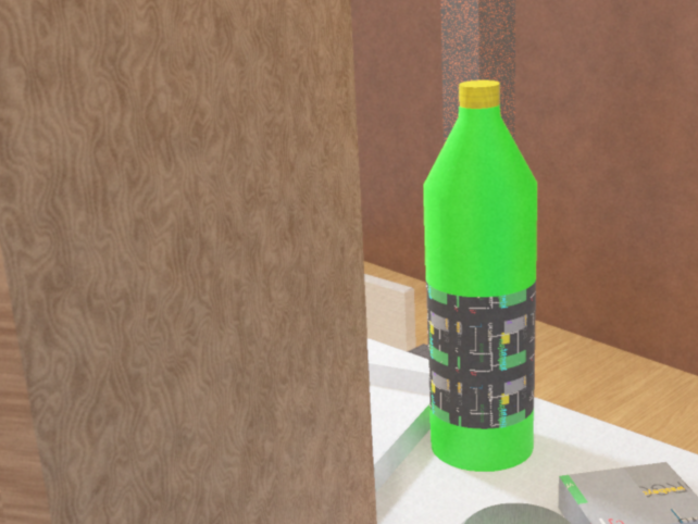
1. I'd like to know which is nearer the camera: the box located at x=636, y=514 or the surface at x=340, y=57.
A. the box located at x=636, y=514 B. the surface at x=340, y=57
B
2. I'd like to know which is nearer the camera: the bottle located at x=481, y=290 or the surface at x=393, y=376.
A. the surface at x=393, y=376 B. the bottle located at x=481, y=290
B
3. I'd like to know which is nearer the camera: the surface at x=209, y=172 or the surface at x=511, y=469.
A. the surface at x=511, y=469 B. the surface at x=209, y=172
B
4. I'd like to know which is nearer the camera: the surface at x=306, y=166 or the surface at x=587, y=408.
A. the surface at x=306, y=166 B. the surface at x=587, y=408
A
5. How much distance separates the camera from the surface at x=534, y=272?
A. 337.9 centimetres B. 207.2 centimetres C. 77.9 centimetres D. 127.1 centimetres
C
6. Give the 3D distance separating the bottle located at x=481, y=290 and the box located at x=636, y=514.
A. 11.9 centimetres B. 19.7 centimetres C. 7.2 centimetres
B
